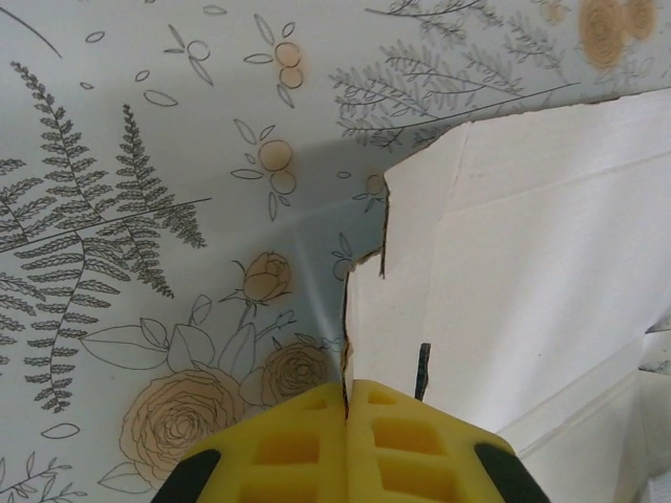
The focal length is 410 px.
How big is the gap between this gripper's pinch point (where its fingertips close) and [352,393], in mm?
12

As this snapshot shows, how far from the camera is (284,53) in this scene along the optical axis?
0.485 ft

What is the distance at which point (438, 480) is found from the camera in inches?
2.34

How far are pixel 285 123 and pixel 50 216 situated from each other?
0.265 feet

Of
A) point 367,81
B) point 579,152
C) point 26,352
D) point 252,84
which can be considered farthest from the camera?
point 579,152

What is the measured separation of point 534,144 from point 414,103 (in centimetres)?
7.3

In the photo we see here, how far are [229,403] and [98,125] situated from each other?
0.331 ft

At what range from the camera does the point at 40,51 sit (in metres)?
0.115

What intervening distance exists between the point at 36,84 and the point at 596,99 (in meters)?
0.266

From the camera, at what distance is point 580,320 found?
0.230 metres

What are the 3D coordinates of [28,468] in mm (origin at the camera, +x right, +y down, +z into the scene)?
(-91, 64, 119)

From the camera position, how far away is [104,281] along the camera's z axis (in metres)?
0.125

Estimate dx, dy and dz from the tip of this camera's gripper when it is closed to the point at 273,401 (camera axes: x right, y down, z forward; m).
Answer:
(-0.027, 0.022, 0.059)

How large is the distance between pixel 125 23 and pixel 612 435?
328mm

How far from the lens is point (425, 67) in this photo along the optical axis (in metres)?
0.177

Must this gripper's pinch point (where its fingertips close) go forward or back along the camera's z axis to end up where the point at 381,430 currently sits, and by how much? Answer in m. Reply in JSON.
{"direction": "back", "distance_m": 0.022}

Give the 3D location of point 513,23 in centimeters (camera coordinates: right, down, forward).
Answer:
(8.6, -11.3, 20.0)

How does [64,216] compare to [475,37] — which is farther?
[475,37]

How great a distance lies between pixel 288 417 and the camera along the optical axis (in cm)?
7.4

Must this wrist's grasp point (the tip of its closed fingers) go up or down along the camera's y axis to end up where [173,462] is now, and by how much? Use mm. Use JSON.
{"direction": "down", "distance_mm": 37}

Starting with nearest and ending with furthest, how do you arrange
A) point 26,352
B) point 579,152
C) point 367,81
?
point 26,352
point 367,81
point 579,152

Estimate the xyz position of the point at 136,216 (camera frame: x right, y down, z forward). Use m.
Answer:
(-0.064, -0.011, 0.129)

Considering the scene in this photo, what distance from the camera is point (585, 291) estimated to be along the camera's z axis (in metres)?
0.230

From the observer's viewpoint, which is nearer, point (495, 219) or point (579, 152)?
point (495, 219)

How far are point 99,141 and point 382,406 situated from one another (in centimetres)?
11.2

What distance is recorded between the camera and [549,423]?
22.6cm

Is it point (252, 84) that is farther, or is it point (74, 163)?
point (252, 84)
